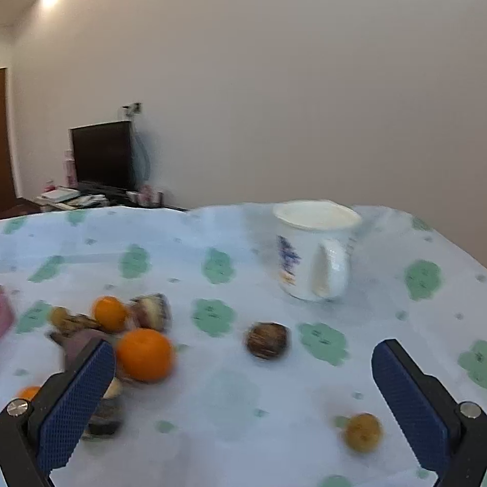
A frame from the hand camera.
1. With two side-by-side cameras at this spot, which would have the smaller pixel offset between views: the lone dark brown round fruit seen at column 267, row 340 or the small yellow-brown longan seen at column 364, row 431?
the lone dark brown round fruit
2. In a mirror-image copy of this picture, where would the lone dark brown round fruit seen at column 267, row 340 be relative to the small yellow-brown longan seen at column 364, row 431: right or left?
right
3. Working right-to-left across the frame, which of the small yellow-brown longan seen at column 364, row 431 and the lone dark brown round fruit seen at column 267, row 340 gets handled last, the small yellow-brown longan seen at column 364, row 431 or the lone dark brown round fruit seen at column 267, row 340?
the lone dark brown round fruit
4. If this picture were rotated 90 degrees counterclockwise, which of the lone dark brown round fruit seen at column 267, row 340 or the small yellow-brown longan seen at column 364, row 431 would be further left?
the lone dark brown round fruit
5. If you cropped rows off the top of the photo one at a time, which of the lone dark brown round fruit seen at column 267, row 340 or the small yellow-brown longan seen at column 364, row 431 would disappear first?
the lone dark brown round fruit
